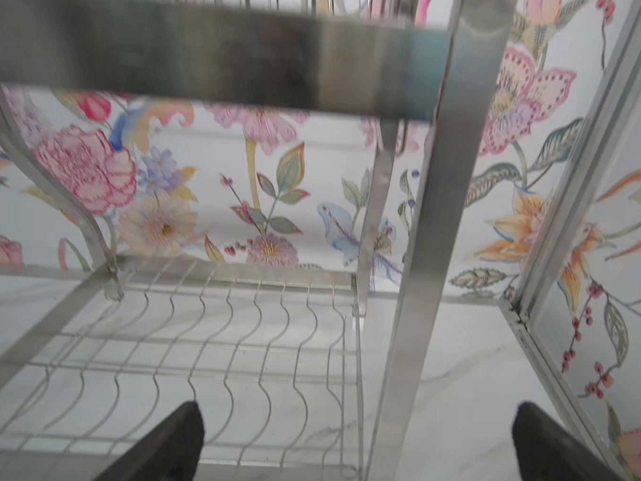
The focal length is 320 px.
Measured point to point, the surface at <610, 374> and the surface at <423, 84> are 49.5 centimetres apart.
The depth of the surface at <61, 76> is 11.7 centimetres.
Between the surface at <346, 49> and the surface at <356, 291>, the one that comes first in depth is the surface at <346, 49>.
The surface at <610, 374> appears at a camera distance of 38.2 centimetres.
The camera is separated from the surface at <75, 300> by 44.7 centimetres.
The surface at <481, 33> and the surface at <75, 300> are 52.2 centimetres apart.
Along the camera's viewing axis, the surface at <423, 84> is 10.7 centimetres out.
The scene depth at the surface at <481, 33> is 9.9 centimetres.
